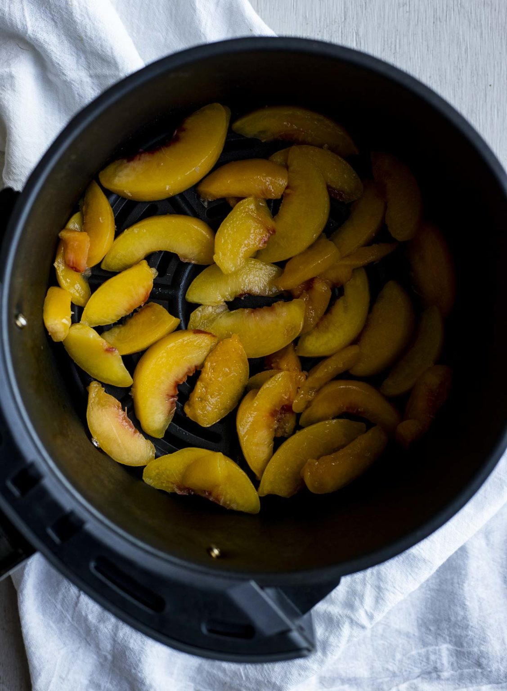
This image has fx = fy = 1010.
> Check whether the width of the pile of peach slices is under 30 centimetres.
Yes.
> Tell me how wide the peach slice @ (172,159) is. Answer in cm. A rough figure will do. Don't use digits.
Two centimetres.
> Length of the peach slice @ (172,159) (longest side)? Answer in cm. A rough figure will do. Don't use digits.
Seven centimetres.
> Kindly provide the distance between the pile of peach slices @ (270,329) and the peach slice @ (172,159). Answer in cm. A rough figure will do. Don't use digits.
Ten centimetres.
